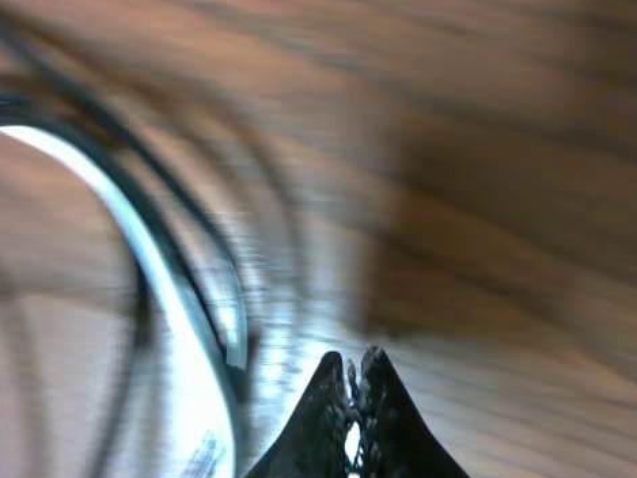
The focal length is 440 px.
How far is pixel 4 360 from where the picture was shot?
5.17 inches

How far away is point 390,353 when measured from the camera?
0.108 m

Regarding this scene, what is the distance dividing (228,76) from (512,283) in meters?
0.082

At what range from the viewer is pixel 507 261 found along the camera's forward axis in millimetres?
99

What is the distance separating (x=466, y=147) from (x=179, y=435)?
0.352ft

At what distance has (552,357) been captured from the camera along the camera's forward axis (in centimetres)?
10.1

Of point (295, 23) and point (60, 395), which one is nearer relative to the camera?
point (295, 23)

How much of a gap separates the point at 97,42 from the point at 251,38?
3.9 cm

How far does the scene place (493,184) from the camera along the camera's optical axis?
0.097 metres

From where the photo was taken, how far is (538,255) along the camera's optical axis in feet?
0.320

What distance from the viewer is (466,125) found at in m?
0.096

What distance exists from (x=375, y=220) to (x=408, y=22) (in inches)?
1.75

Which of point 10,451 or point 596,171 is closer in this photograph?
point 596,171

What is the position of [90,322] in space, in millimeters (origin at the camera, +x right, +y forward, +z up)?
(-62, 123, -23)

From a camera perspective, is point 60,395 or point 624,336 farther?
point 60,395

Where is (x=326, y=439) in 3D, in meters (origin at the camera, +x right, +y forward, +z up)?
(0.001, 0.063, -0.029)

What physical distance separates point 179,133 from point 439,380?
0.088m

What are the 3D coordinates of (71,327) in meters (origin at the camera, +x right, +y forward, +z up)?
(-0.068, 0.125, -0.025)

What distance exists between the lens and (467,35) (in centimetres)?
9.3

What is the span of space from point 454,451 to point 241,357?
59 millimetres

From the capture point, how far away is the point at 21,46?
4.46 inches
